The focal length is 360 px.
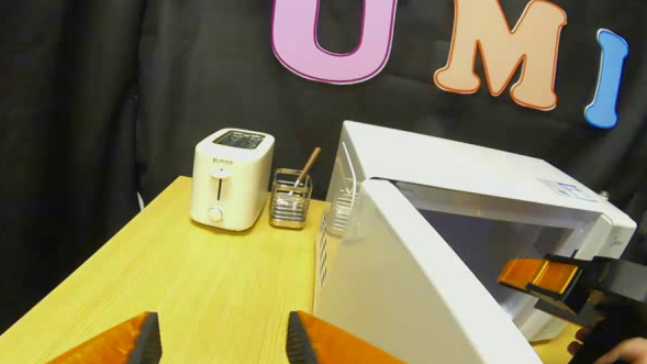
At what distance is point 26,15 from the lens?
342mm

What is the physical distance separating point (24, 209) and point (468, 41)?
973mm

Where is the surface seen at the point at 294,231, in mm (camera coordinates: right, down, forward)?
(-52, 108, 669)

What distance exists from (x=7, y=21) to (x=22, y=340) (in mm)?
514

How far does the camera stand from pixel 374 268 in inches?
10.21

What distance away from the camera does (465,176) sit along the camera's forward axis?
1.175 ft

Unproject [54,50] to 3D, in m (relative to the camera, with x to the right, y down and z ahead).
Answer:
(-0.446, -0.262, 0.429)

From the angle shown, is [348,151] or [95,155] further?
[95,155]

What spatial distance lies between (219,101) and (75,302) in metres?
0.599

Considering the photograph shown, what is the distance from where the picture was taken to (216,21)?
0.697 m

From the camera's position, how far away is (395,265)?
0.736 feet

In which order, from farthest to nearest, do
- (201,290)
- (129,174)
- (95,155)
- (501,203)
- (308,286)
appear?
(129,174) → (95,155) → (308,286) → (201,290) → (501,203)

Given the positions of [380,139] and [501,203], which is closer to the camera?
[501,203]

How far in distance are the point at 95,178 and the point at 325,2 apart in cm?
68.4

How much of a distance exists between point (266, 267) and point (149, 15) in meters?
0.684

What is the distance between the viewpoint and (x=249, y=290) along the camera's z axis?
0.458m

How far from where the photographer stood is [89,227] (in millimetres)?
660

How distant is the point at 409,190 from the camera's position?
0.332 metres

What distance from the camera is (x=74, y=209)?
602 millimetres

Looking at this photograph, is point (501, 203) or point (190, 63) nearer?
point (501, 203)

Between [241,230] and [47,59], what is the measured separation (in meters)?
0.490

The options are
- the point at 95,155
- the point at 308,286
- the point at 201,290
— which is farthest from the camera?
the point at 95,155

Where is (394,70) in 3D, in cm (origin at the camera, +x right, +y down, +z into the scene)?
(16.7, -26.6, 72.5)
